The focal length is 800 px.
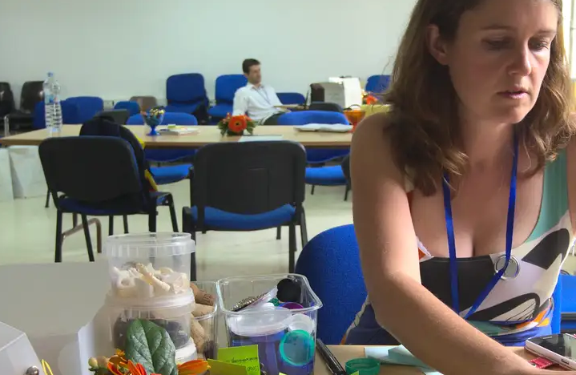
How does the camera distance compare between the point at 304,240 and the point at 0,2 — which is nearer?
the point at 304,240

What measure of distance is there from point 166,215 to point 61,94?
4185mm

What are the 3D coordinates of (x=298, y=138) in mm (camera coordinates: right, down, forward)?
(63, -269, 4565)

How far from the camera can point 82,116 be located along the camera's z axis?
27.9ft

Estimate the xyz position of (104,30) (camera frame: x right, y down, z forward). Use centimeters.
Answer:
(-212, -180, 979)

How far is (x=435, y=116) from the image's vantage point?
56.7 inches

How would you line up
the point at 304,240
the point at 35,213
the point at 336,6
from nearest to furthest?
the point at 304,240
the point at 35,213
the point at 336,6

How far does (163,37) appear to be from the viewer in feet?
31.7

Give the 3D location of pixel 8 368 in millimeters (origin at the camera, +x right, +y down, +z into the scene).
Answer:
(-285, 185, 827)

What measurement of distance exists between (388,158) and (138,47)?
28.5ft

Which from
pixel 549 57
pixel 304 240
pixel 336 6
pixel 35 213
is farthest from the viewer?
pixel 336 6

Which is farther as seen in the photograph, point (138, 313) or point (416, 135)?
point (416, 135)

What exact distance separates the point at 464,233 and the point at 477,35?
0.36 metres

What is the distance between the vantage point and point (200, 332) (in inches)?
44.6

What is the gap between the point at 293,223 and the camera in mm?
3940

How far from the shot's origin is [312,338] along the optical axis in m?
1.19

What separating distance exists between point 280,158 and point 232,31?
6049 mm

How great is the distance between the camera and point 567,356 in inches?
43.7

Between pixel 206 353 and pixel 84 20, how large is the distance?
9.20 metres

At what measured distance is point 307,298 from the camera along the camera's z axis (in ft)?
4.11

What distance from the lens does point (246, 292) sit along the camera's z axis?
1318 mm

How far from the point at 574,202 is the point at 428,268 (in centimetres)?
29

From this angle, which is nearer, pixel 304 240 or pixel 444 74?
pixel 444 74
